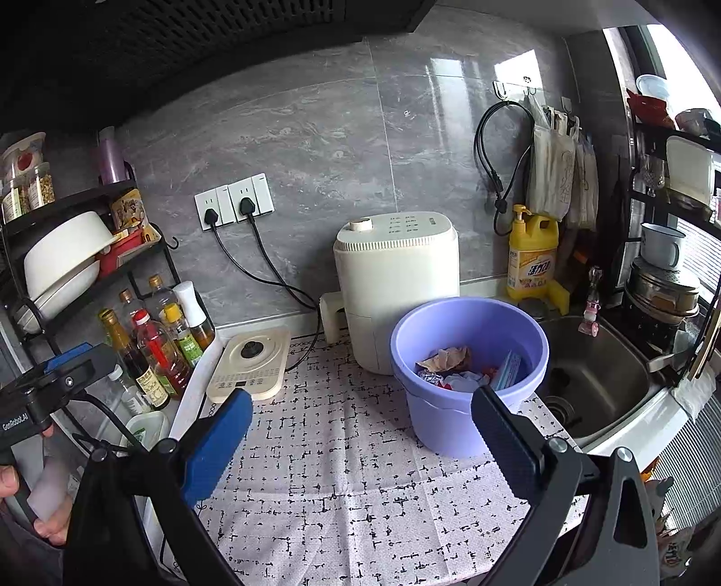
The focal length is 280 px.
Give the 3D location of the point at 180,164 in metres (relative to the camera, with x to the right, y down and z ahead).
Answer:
(-0.402, -0.323, 0.459)

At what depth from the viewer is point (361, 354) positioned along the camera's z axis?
1.641 feet

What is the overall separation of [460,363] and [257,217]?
493mm

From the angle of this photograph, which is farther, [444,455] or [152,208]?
[152,208]

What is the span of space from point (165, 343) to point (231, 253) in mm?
254

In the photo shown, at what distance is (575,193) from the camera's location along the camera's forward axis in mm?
484

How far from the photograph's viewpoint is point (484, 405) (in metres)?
0.095

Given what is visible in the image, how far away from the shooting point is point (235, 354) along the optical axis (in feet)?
1.938

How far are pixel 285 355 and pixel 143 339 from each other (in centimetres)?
31.9

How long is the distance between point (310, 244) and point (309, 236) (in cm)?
1.9

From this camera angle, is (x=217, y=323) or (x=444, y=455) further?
(x=217, y=323)

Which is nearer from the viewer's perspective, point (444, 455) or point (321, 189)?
point (444, 455)

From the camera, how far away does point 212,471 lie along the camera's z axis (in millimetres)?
72

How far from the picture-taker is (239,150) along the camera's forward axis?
47.2 cm

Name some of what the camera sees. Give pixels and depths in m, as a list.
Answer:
- bucket [468,374]: 0.387 m

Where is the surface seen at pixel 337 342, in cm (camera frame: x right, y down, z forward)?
(-5.2, 7.5, 62.3)

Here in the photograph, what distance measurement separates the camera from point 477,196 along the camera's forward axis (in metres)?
0.567

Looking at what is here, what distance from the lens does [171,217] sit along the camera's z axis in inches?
20.30
